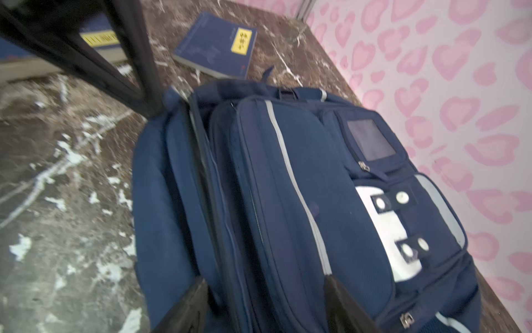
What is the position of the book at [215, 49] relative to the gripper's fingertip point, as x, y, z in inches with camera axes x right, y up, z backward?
[-3.7, 10.4, -10.6]

